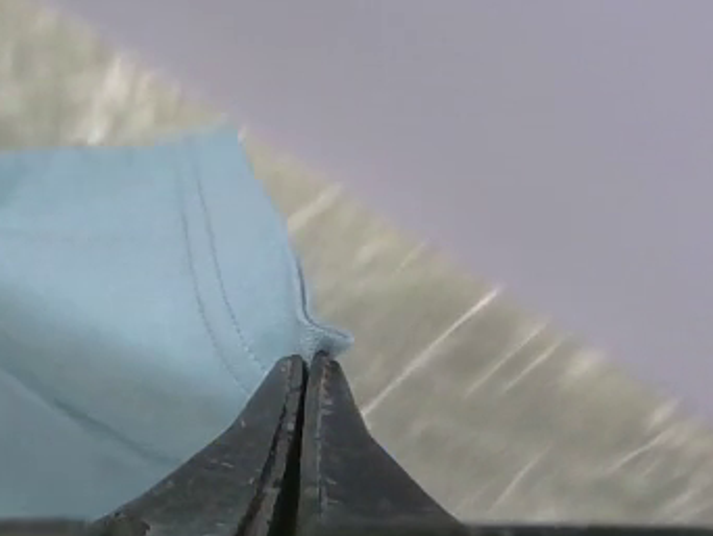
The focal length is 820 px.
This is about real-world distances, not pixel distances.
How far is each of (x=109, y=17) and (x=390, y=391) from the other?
377 mm

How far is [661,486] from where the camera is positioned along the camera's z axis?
0.623 meters

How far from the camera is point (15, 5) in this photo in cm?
68.8

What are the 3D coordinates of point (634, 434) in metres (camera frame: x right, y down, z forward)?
(0.215, 0.129, 0.637)

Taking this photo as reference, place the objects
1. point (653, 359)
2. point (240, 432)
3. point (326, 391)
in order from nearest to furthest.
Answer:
point (240, 432)
point (326, 391)
point (653, 359)

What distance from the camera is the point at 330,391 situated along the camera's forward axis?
0.124 meters

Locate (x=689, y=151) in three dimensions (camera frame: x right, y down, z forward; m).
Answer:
(0.184, -0.065, 0.458)

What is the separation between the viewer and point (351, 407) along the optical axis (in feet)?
0.378

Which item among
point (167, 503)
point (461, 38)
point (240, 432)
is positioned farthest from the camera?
point (461, 38)

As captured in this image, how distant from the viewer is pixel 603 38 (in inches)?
16.97

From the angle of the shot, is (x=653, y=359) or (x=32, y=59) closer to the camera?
(x=653, y=359)

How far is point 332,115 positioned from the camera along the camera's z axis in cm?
60.6

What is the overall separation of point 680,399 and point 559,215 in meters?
0.203

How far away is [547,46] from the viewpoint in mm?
455

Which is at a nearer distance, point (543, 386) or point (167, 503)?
point (167, 503)

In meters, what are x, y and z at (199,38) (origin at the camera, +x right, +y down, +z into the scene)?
(-0.120, -0.174, 0.621)

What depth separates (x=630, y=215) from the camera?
1.711 feet

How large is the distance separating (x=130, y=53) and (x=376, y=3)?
0.278m

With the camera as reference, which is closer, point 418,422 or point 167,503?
point 167,503

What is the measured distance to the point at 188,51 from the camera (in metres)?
0.643

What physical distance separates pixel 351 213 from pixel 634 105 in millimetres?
269

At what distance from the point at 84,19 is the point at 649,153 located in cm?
47.4
